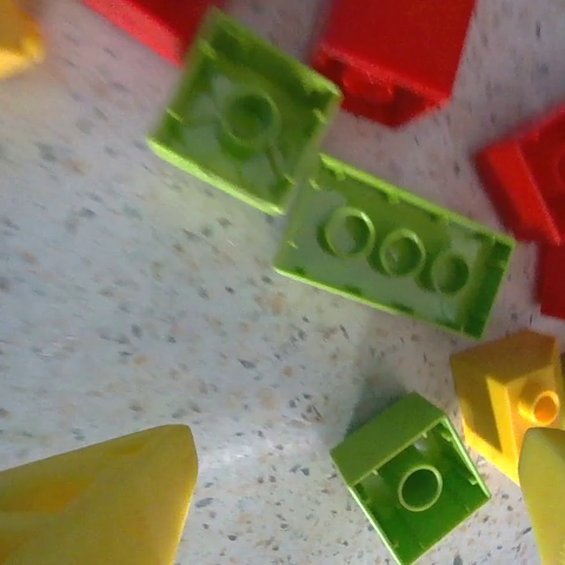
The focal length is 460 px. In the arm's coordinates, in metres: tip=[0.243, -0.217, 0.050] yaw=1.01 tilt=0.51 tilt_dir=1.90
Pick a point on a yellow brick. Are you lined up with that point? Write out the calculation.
Yellow brick: pixel (509, 379)
Where the gripper would land: (309, 387)
Offset right in the image ≈ 0.048 m
Offset up in the image ≈ 0.006 m
Image right, in the arm's axes = (cos(yaw), sin(yaw)) = (cos(1.01), sin(1.01)) = (0.532, 0.847)
Image up, in the arm's axes = (-sin(yaw), cos(yaw)) = (-0.847, 0.532)
Move = offset right × image right + offset up × image up = 0.048 × (0.532, 0.847) + 0.006 × (-0.847, 0.532) = (0.020, 0.044) m
New position = tip + move = (0.243, -0.217) + (0.020, 0.044) = (0.263, -0.173) m
Length of the move = √(0.020² + 0.044²) = 0.048 m
Lined up (within 0.02 m)? 0.048 ≥ 0.02, so no
